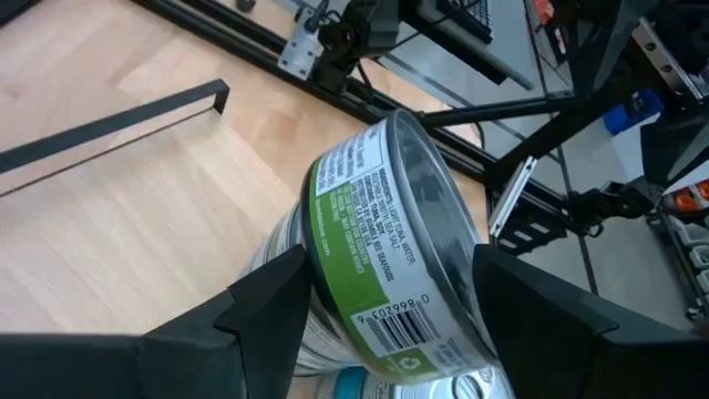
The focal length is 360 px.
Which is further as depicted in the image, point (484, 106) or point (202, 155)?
point (484, 106)

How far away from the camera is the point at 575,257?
2.353m

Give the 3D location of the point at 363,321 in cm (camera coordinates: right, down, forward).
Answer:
(0.2, 3.2, 9.8)

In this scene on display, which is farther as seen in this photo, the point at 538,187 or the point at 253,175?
the point at 538,187

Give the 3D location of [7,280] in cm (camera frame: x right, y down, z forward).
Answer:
(-19.1, 4.2, 19.4)

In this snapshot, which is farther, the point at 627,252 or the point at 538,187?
the point at 627,252

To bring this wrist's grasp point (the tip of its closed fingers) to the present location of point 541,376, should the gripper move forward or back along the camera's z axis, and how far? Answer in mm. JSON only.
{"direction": "back", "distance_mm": 37}

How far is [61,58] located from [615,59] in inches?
21.88

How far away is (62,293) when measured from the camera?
203 mm

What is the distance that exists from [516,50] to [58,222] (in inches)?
41.58

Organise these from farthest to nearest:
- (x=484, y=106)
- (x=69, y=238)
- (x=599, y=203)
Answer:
(x=599, y=203) > (x=484, y=106) > (x=69, y=238)

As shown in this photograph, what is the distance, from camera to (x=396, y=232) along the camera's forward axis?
9.0 cm

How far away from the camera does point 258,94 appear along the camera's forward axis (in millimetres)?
552

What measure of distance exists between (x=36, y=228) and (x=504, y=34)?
3.546 ft

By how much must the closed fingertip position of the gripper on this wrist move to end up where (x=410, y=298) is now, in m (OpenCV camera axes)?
(0.003, 0.005, -0.018)

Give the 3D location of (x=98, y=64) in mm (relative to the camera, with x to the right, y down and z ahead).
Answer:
(-324, -173, 442)

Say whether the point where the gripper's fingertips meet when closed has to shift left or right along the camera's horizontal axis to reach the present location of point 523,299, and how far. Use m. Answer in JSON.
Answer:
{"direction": "right", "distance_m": 0.026}

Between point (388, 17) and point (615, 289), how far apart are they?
270.6 centimetres

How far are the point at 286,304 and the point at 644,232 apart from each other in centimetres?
390.3

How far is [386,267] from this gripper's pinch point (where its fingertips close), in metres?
0.019

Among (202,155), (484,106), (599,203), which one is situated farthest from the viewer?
(599,203)

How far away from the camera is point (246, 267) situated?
0.230 metres

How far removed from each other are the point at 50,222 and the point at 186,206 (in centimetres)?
7.7

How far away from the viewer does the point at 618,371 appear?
0.175 feet

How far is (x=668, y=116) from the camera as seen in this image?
25.3 centimetres

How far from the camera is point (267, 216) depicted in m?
0.281

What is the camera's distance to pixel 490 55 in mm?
877
